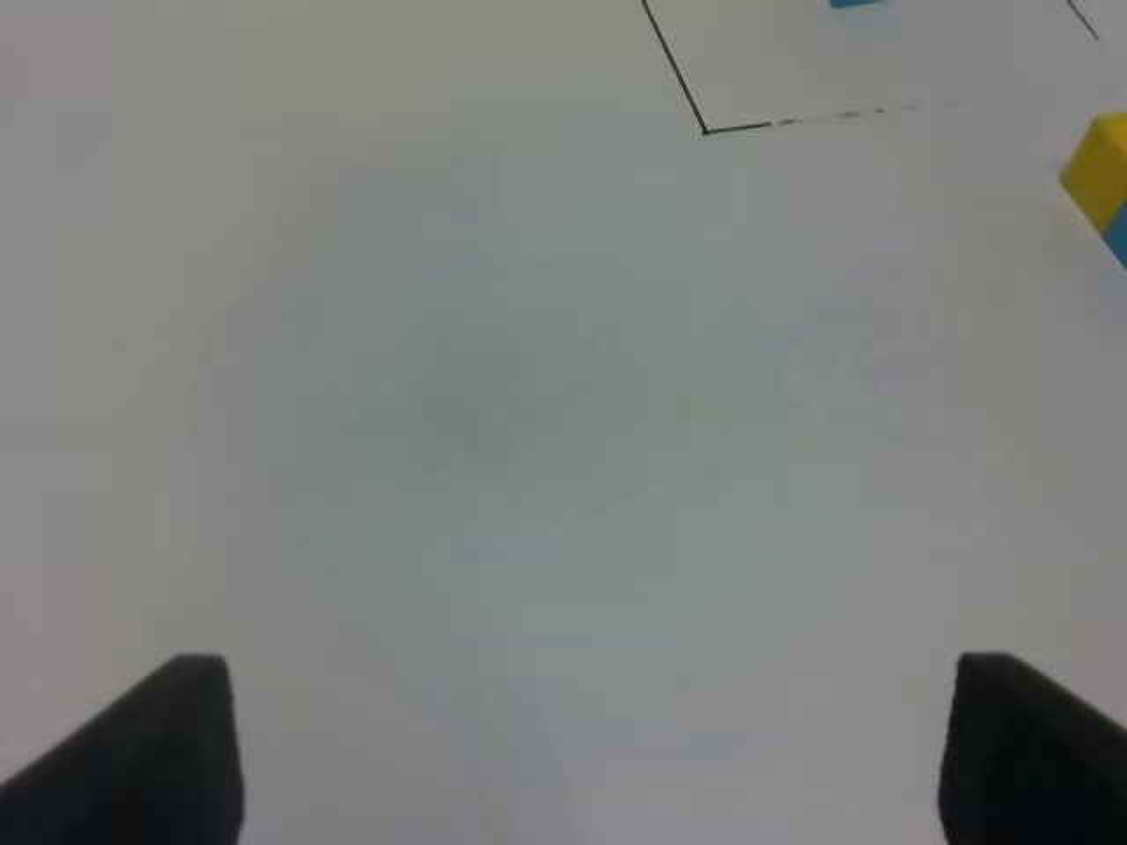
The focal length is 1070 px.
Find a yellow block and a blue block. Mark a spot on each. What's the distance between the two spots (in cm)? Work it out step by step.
Yellow block: at (1094, 180), depth ≈ 46.4 cm
Blue block: at (1117, 233), depth ≈ 45.2 cm
Offset across the image ≈ 2.5 cm
Depth offset = 46.4 - 45.2 = 1.2 cm
Straight-line distance = √(offset across the image² + depth offset²) = √(2.5² + 1.2²) = 2.8 cm
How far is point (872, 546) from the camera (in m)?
0.370
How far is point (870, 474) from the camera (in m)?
0.387
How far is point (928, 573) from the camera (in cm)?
36.4
